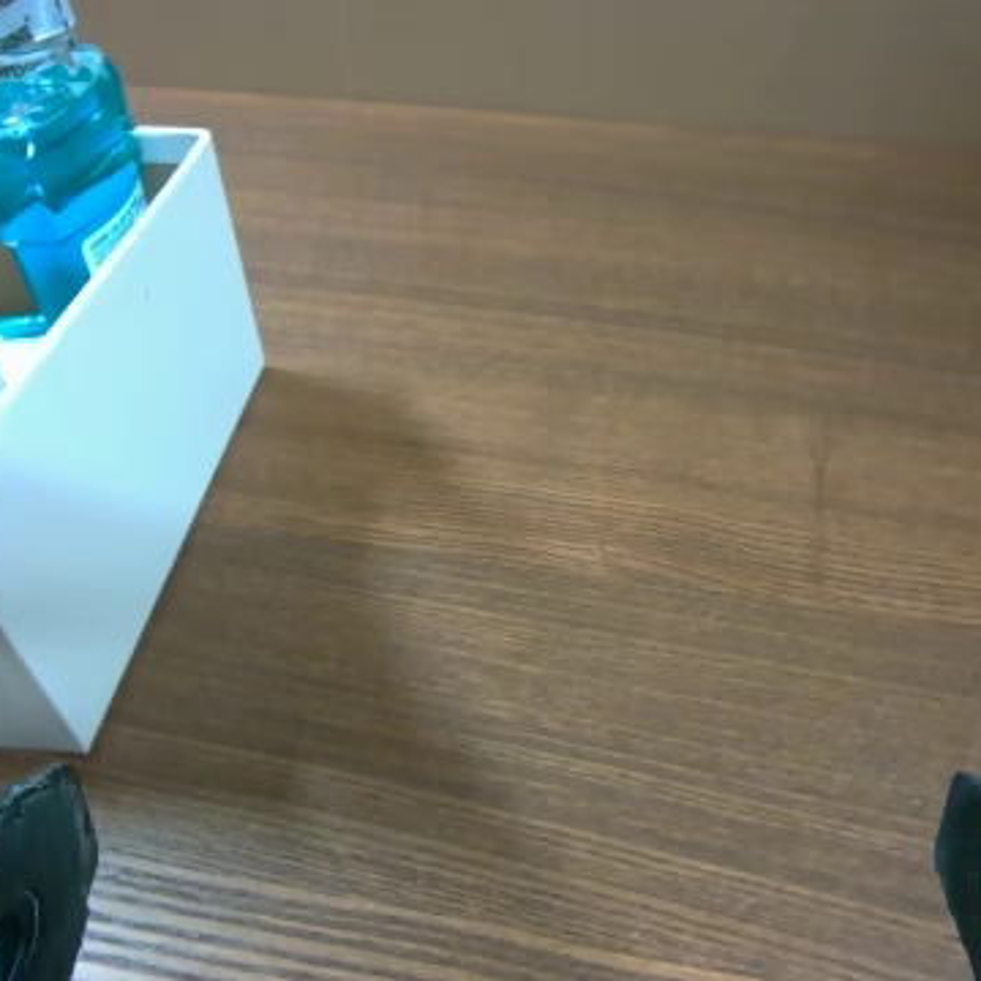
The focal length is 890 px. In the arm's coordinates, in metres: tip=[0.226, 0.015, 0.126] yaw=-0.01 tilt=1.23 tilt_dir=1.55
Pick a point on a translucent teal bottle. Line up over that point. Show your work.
Translucent teal bottle: at (47, 159)
Where the gripper would land: below the image
Error right in the image ~ -0.139 m
Error up in the image ~ 0.198 m
Image right, in the arm's axes = (cos(yaw), sin(yaw)) = (cos(-0.01), sin(-0.01)) = (1.000, -0.010)
Image up, in the arm's axes = (-sin(yaw), cos(yaw)) = (0.010, 1.000)
Move = error right * image right + error up * image up = -0.139 * (1.000, -0.010) + 0.198 * (0.010, 1.000) = (-0.137, 0.199) m
New position = tip + move = (0.226, 0.015) + (-0.137, 0.199) = (0.089, 0.214) m
Length of the move = sqrt((-0.137)**2 + 0.199**2) = 0.242 m
Lined up before moving (within 0.02 m)? 0.242 >= 0.02, so no
